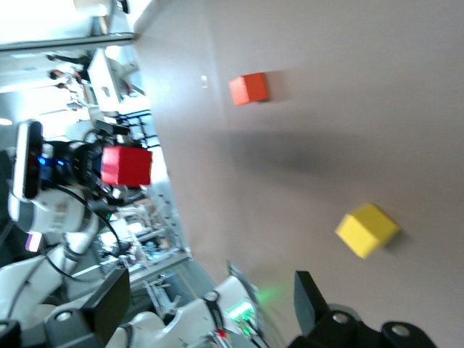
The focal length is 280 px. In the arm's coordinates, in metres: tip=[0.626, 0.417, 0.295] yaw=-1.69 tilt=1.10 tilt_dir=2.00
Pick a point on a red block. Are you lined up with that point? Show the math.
Red block: at (126, 166)
Where the gripper would land if lowered straight down: (463, 147)
Error right in the image: about -0.204 m
Error up in the image: about -0.030 m
Image right, in the arm's axes = (cos(yaw), sin(yaw)) = (cos(-1.69), sin(-1.69)) = (-0.119, -0.993)
Image up, in the arm's axes = (-sin(yaw), cos(yaw)) = (0.993, -0.119)
Move = error right * image right + error up * image up = -0.204 * (-0.119, -0.993) + (-0.030) * (0.993, -0.119) = (-0.006, 0.206) m
Goal = tip + move = (0.626, 0.417) + (-0.006, 0.206) = (0.620, 0.623) m
Length of the move = sqrt((-0.006)^2 + 0.206^2) = 0.206 m
Lined up (within 0.02 m)? 0.206 >= 0.02, so no
